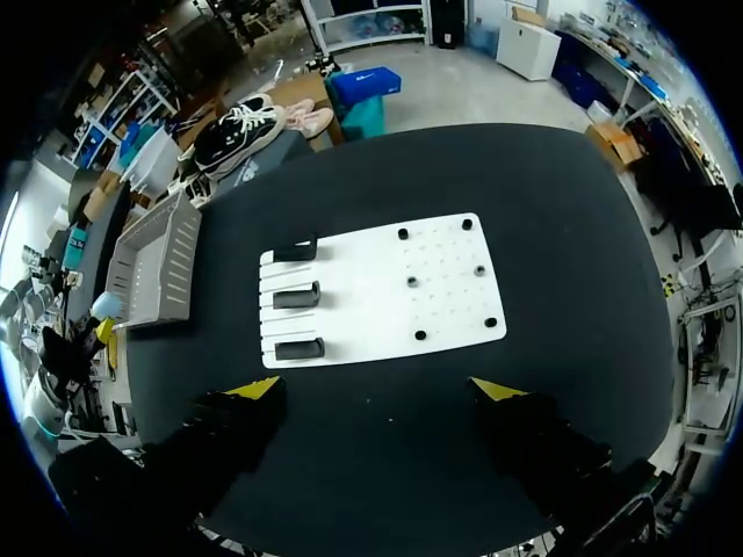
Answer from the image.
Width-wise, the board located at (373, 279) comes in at 15.9 centimeters.
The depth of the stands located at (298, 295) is 27.1 centimeters.
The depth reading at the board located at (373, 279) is 28.6 centimeters.
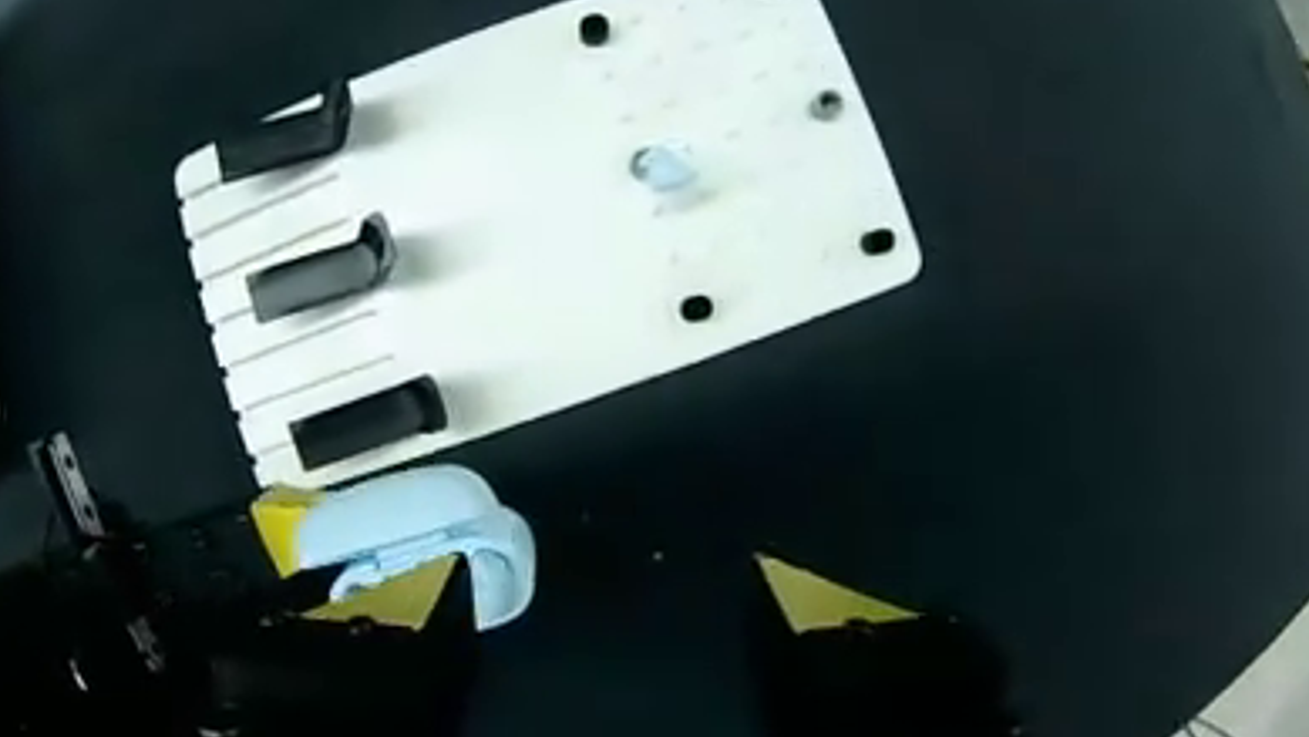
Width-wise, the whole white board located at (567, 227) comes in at 16.0 centimeters.
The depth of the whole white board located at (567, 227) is 27.9 centimeters.
